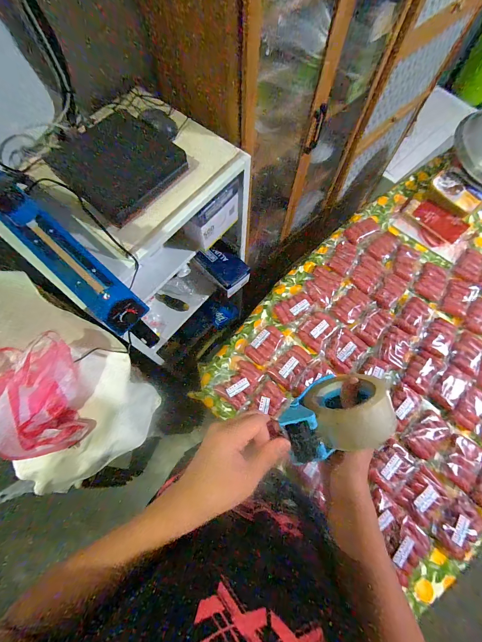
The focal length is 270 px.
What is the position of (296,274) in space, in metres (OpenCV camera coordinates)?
(0.198, -0.164, 0.951)

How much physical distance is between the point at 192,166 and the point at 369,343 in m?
0.705

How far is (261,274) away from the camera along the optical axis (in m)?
1.283

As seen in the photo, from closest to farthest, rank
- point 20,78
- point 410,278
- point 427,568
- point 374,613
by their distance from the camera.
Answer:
1. point 374,613
2. point 20,78
3. point 427,568
4. point 410,278

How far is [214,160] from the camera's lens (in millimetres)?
598

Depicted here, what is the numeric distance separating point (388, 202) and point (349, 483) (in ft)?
3.466

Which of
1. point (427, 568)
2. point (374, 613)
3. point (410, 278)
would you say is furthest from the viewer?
point (410, 278)

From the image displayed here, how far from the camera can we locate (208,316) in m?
1.246

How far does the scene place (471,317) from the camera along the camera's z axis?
878 mm

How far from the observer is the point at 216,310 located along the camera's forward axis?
125.2cm

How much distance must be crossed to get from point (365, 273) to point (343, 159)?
49.3cm

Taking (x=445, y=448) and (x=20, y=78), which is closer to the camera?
(x=20, y=78)

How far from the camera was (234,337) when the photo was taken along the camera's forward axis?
862mm

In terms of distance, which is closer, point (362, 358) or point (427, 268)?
point (362, 358)

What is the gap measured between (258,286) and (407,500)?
0.938m

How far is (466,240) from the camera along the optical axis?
967 mm

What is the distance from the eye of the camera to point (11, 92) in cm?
56.7

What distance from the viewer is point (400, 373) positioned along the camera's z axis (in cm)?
82.5

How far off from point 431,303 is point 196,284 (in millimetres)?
831

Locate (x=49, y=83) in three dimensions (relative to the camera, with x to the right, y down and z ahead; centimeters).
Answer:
(-38.9, -48.3, 54.5)

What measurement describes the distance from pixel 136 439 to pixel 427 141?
2.249 meters

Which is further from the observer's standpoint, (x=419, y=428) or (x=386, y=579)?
(x=419, y=428)

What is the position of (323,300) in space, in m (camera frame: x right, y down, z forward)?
(0.276, -0.067, 0.892)
